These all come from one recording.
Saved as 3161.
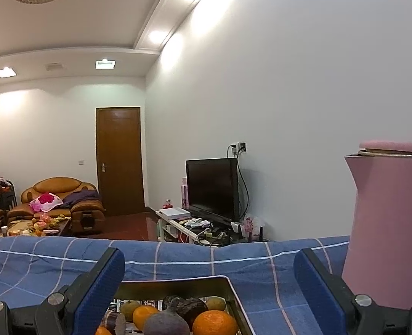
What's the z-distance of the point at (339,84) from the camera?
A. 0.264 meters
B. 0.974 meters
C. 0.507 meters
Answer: B. 0.974 meters
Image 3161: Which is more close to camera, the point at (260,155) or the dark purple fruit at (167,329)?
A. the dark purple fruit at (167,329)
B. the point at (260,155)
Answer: A. the dark purple fruit at (167,329)
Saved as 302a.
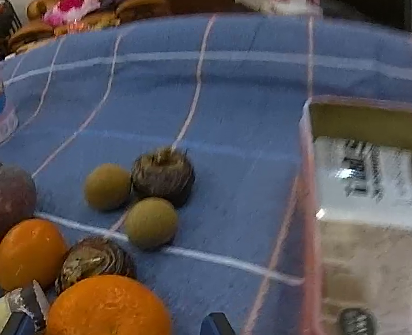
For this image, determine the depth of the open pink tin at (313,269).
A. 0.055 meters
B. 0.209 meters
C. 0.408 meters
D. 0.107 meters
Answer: D. 0.107 meters
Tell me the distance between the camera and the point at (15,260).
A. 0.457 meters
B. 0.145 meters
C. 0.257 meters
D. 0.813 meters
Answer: B. 0.145 meters
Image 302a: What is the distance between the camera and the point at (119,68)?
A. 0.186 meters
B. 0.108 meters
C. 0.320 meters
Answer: C. 0.320 meters
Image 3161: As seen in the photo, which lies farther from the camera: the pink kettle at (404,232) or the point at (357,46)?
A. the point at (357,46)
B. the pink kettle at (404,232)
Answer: A. the point at (357,46)
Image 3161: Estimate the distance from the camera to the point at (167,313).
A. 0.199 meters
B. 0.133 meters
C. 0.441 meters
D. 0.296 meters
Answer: A. 0.199 meters
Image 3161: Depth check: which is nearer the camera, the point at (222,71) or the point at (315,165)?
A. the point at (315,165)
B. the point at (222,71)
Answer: A. the point at (315,165)
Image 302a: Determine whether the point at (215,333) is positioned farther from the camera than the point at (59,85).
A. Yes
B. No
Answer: B. No
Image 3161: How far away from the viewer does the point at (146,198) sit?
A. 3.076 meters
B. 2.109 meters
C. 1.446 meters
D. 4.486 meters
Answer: D. 4.486 meters
